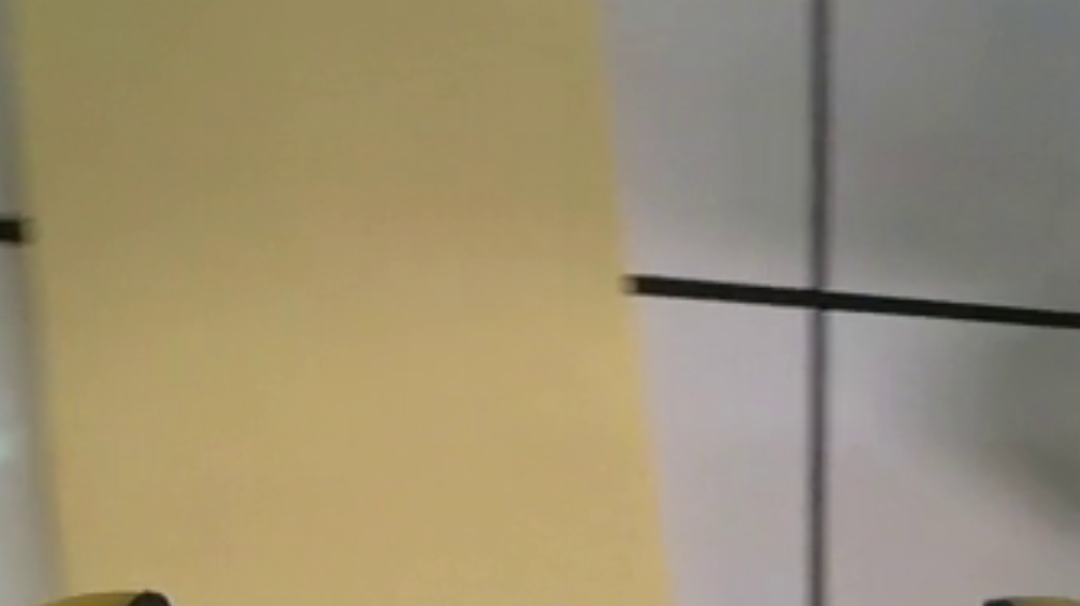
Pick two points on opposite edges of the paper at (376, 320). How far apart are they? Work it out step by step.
Physical size: about 10.1 cm
Opposite edges: (41, 363), (620, 289)
Size in pixels = sqrt((620 - 41)^2 + (363 - 289)^2) = 584 px
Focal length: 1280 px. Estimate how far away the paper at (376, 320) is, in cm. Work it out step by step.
Depth = focal length * physical size / size in pixels = 1280 * 10.1 / 584 = 22.1 cm
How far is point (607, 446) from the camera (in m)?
0.23
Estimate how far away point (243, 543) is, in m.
0.20
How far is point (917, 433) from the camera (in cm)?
27.3
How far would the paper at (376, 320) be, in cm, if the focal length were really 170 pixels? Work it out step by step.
Depth = focal length * physical size / size in pixels = 170 * 10.1 / 584 = 2.9 cm
